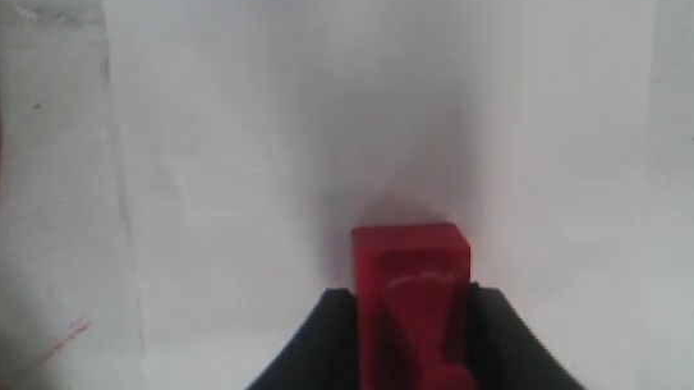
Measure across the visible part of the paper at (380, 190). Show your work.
Physical size ≈ 10.1 cm
Opposite edges: (125, 190), (640, 190)
Apparent size = 640 − 125 = 515 px
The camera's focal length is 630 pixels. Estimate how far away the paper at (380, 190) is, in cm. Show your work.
Depth = focal length × physical size ÷ apparent size = 630 × 10.1 ÷ 515 = 12.4 cm
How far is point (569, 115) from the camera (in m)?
0.126
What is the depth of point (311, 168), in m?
0.120
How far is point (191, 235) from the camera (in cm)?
12.0
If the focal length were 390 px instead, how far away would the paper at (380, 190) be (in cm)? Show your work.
Depth = focal length × physical size ÷ apparent size = 390 × 10.1 ÷ 515 = 7.6 cm
